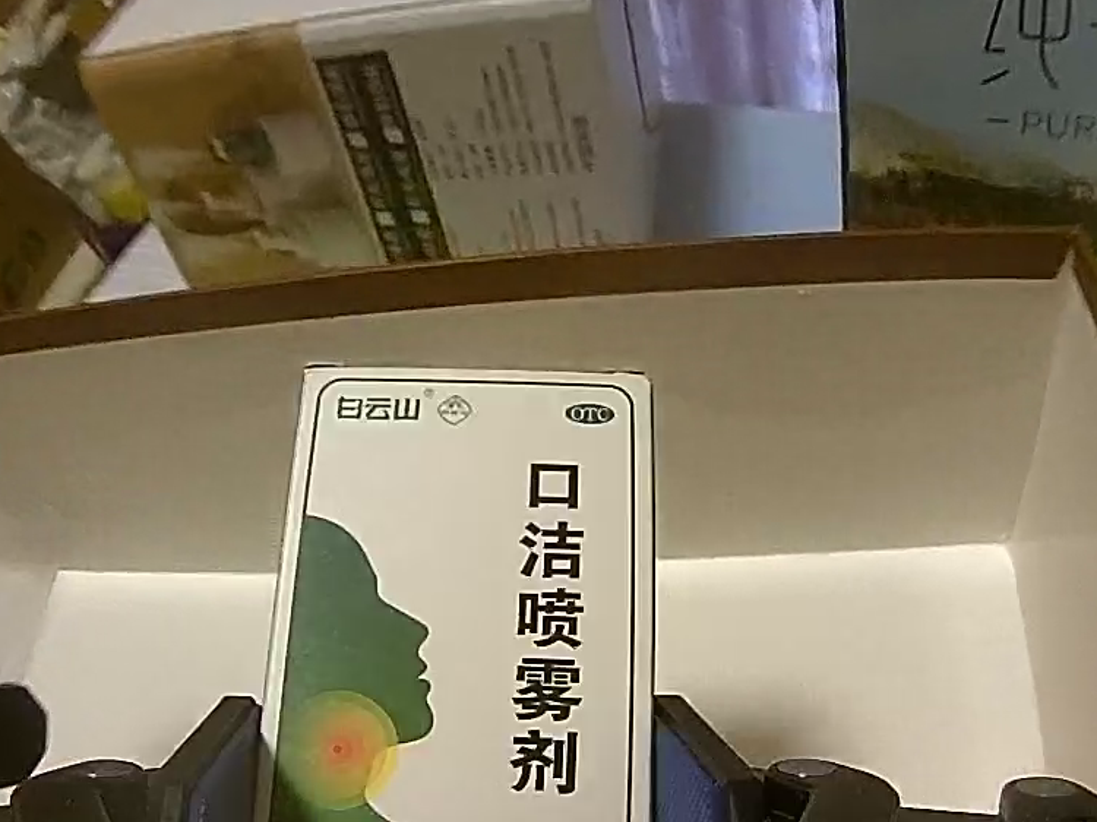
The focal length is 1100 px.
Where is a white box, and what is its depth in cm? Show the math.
Pixel: (451, 815)
Opposite edges: (266, 692), (649, 701)
Apparent size = sqrt((649 - 266)^2 + (701 - 692)^2) = 383 px
True size ≈ 4.8 cm
Depth = focal length * true size / apparent size = 1100 * 4.8 / 383 = 13.8 cm
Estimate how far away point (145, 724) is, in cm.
32.6
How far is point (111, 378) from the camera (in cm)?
28.9
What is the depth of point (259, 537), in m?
0.337
